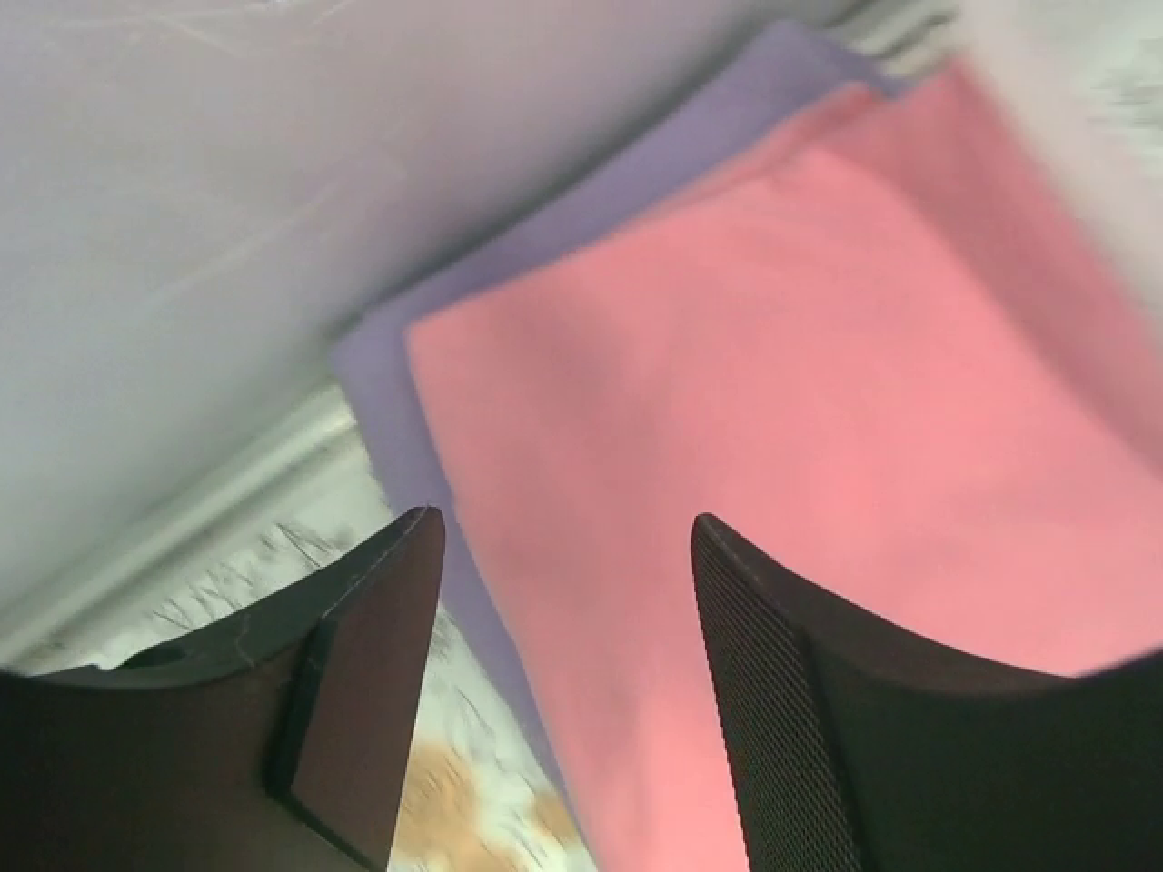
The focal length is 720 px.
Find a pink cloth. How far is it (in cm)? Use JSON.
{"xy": [882, 300], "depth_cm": 21.0}
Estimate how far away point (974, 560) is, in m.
0.200
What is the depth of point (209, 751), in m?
0.057
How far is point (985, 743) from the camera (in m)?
0.048
